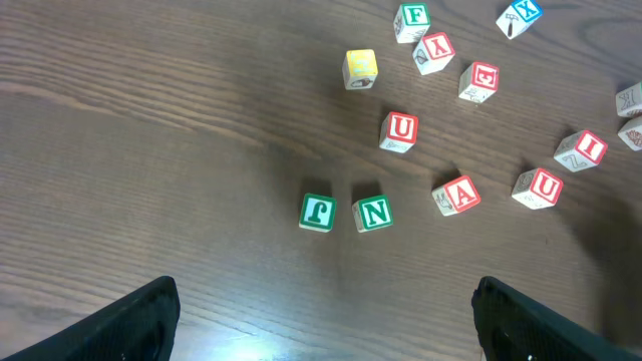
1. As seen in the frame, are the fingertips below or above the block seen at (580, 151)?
below
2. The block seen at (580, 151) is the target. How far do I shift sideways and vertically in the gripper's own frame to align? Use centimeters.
27.6 right, then 5.2 down
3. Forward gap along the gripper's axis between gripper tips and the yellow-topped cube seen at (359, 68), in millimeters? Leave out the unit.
293
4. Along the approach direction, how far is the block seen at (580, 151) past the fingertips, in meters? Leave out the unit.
0.254
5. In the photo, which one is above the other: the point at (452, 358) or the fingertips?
the fingertips
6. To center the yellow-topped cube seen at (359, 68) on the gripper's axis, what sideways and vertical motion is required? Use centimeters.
3.9 right, then 2.7 up
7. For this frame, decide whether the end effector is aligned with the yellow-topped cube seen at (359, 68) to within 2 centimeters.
nope
